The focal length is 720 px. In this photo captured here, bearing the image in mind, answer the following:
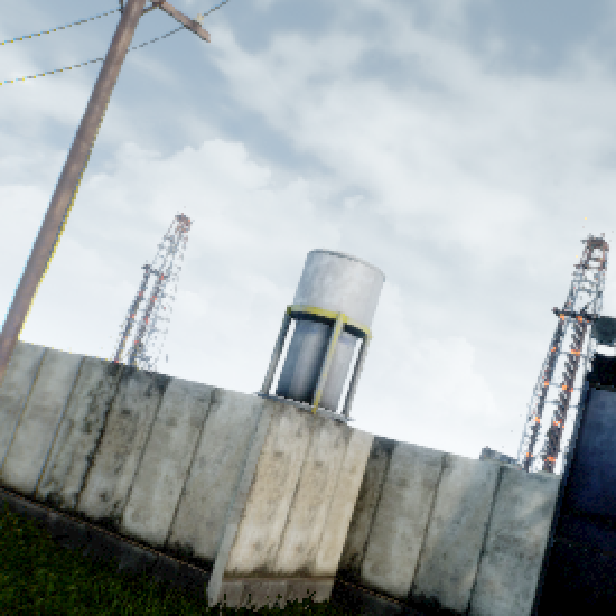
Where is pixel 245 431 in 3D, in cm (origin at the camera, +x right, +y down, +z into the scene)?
(-97, 218, 1258)

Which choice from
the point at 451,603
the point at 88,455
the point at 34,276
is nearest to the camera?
the point at 34,276

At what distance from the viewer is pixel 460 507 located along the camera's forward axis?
13.2 meters

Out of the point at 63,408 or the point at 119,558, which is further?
the point at 63,408

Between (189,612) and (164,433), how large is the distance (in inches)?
143

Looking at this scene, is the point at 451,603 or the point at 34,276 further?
the point at 451,603

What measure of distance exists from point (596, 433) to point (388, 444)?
14.2 ft

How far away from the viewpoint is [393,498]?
1412 cm

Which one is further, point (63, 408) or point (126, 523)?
point (63, 408)

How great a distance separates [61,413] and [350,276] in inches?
850

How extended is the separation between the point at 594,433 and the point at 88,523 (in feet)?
31.0

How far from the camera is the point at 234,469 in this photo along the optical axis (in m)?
12.4

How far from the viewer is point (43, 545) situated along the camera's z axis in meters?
13.1

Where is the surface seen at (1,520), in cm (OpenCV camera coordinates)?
(-504, 370, 1318)

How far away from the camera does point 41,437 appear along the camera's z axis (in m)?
15.5

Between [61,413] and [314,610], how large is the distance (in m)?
6.52

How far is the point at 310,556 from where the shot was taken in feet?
44.6

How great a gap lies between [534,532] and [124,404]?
8094mm

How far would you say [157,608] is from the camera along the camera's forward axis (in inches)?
416

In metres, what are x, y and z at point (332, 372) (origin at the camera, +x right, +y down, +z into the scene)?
(1.45, 3.35, 35.33)

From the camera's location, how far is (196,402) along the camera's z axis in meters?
13.5

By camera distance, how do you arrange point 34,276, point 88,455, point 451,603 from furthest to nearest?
point 88,455 → point 451,603 → point 34,276

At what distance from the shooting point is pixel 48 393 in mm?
15897
